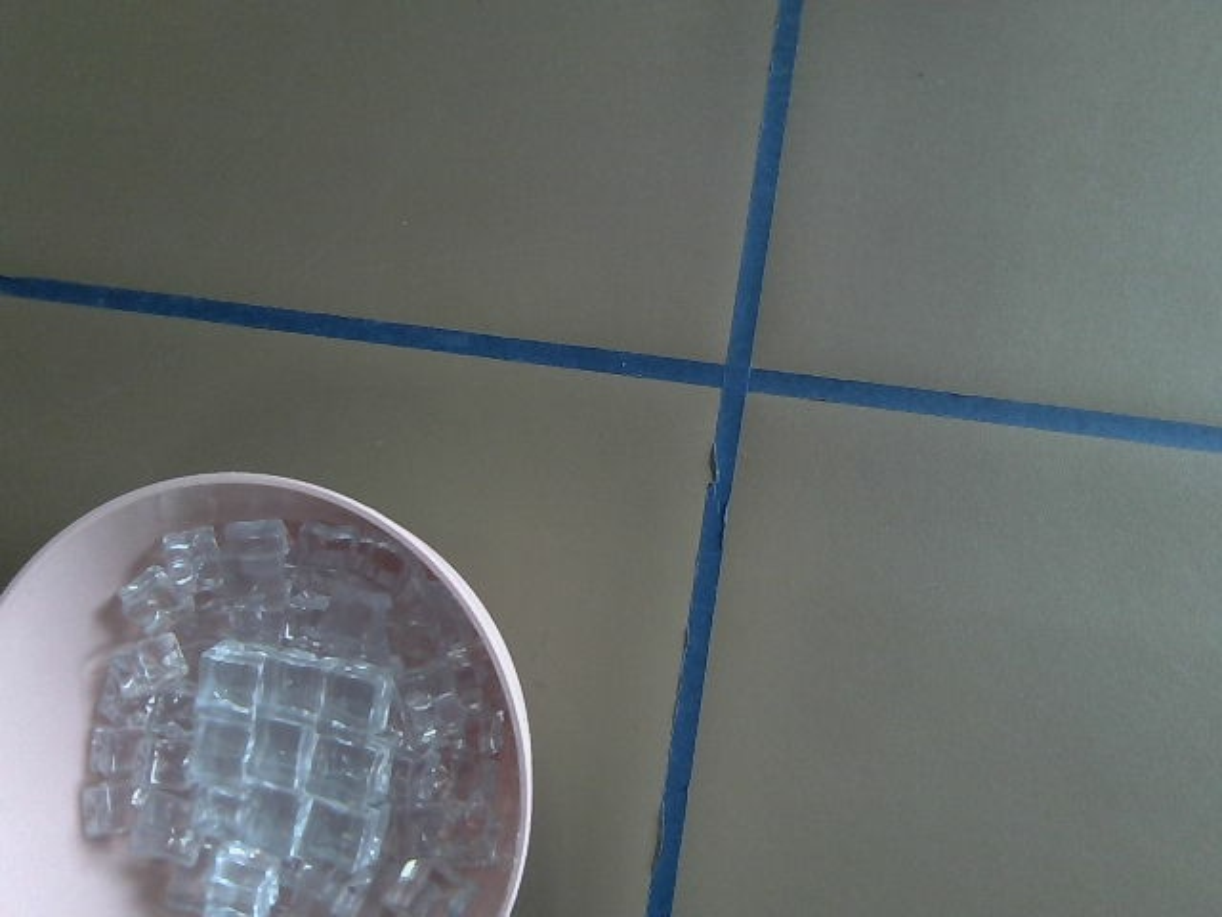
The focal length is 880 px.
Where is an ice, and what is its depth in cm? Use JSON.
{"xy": [155, 602], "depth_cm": 33.9}
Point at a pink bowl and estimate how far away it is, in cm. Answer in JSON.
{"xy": [58, 639], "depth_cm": 32.6}
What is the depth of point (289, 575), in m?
0.337
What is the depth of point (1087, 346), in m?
0.355
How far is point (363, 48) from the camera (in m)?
0.395
